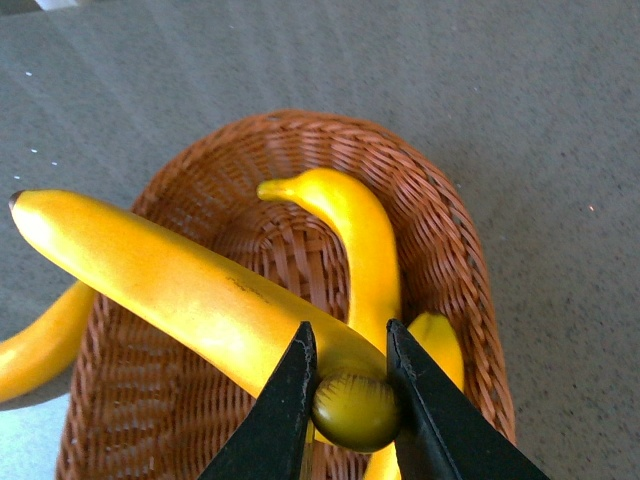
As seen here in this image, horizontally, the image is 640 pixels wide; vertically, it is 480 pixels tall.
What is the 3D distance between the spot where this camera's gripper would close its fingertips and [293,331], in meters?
0.017

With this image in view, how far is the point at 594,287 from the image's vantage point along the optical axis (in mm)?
277

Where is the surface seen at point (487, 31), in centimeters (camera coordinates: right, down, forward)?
(16.5, -21.0, 38.8)

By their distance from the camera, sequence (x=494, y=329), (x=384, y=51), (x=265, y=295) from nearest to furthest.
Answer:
(x=265, y=295) < (x=494, y=329) < (x=384, y=51)

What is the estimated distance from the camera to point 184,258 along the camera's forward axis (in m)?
0.127

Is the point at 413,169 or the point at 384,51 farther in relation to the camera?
the point at 384,51

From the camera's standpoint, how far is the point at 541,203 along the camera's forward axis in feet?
1.008

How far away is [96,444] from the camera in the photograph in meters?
0.225

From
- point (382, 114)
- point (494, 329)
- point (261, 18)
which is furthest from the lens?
point (261, 18)

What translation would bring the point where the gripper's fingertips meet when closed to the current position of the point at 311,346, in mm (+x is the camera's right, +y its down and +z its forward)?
(-10, 0, -14)

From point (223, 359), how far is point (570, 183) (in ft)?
1.019

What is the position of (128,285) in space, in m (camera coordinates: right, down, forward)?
(-0.061, 0.013, 0.126)

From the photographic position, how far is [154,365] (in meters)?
0.267

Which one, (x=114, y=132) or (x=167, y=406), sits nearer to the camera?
(x=167, y=406)

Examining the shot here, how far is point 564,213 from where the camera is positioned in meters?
0.302

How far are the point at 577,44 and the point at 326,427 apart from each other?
0.435 metres

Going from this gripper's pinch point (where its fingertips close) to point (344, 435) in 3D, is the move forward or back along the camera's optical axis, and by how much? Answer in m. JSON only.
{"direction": "back", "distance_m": 0.022}

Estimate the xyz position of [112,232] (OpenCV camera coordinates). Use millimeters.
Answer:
(-70, -4, 133)

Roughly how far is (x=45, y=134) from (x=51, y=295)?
185 mm

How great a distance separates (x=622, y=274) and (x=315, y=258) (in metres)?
0.217

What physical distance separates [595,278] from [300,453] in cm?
28.9

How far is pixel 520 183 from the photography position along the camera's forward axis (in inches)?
12.46

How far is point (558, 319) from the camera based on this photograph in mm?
271

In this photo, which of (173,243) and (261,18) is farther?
(261,18)

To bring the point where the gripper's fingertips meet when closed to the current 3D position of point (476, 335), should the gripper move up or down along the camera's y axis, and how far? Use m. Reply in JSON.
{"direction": "down", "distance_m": 0.026}

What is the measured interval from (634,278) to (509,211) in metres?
0.094

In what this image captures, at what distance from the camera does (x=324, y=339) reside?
0.105 m
